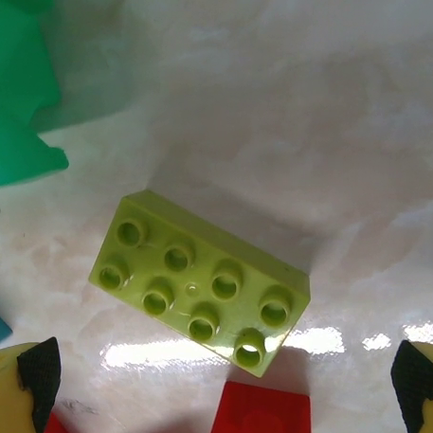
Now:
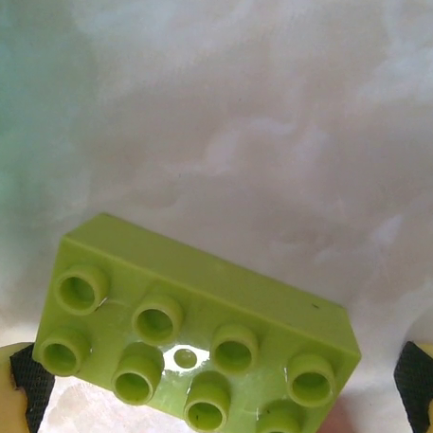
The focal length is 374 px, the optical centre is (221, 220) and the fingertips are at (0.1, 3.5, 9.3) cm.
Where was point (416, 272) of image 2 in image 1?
[367, 265]
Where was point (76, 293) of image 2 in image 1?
[125, 236]
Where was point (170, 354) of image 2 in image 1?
[182, 284]
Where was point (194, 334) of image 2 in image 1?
[200, 271]
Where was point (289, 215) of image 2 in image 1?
[284, 209]
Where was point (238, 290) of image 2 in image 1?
[235, 249]
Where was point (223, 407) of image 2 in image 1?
[213, 325]
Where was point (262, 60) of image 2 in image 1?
[285, 101]
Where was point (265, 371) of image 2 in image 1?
[245, 304]
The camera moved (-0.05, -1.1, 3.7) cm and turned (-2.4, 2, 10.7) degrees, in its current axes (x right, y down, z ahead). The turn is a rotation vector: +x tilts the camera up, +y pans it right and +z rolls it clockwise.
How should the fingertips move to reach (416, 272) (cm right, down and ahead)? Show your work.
Match in image 1: (367, 265)
Lens distortion: small
Corrected for the turn = (367, 265) rotated by (2.4, -2, -10.7) degrees = (356, 223)
Shift in x = 356 - 416 = -60 px
Pixels from centre = 356 - 221 = 135 px
Depth = (focal length * move right - pixels from centre * move ahead) / shift = (374 * (-0.05) - 135 * 3.7) / (-60) = (-18.7 - 499.5) / (-60) = -518.2 / (-60) = 8.6 cm
Right of the camera = (x - centre x) * depth / focal length = (416 - 221) * 8.6 / 374 = 4.5 cm
Down from the camera = (y - centre y) * depth / focal length = (272 - 220) * 8.6 / 374 = 1.2 cm
Offset = (right, down, depth) - fingertips = (4.5, 1.2, 8.6) - (0.1, 3.5, 9.3) = (4.4, -2.3, -0.7) cm
Between the fingers? no
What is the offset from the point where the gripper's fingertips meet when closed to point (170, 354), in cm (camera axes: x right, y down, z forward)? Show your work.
Match in image 1: (182, 284)
Lens distortion: small
Corrected for the turn = (182, 284) rotated by (2.4, -2, -10.7) degrees = (180, 276)
Shift in y = 276 - 354 = -78 px
Pixels from centre = 276 - 220 = 56 px
Depth = (focal length * move down - pixels from centre * move ahead) / shift = (374 * (-1.1) - 56 * 3.7) / (-78) = (-411.4 - 207.2) / (-78) = -618.6 / (-78) = 7.9 cm
Right of the camera = (x - centre x) * depth / focal length = (170 - 221) * 7.9 / 374 = -1.1 cm
Down from the camera = (y - centre y) * depth / focal length = (354 - 220) * 7.9 / 374 = 2.8 cm
Offset = (right, down, depth) - fingertips = (-1.1, 2.8, 7.9) - (0.1, 3.5, 9.3) = (-1.2, -0.7, -1.4) cm
Between the fingers? maybe
